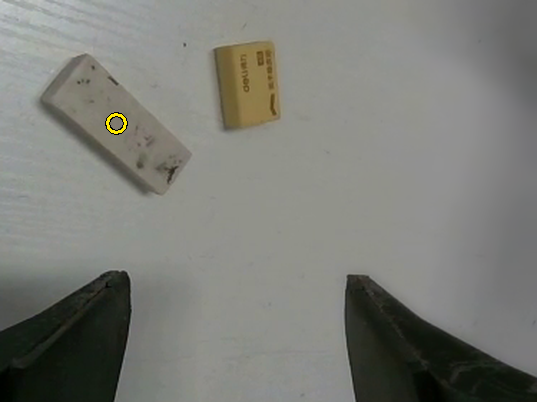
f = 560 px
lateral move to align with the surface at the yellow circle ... 43 mm to the left
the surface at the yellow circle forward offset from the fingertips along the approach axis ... 67 mm
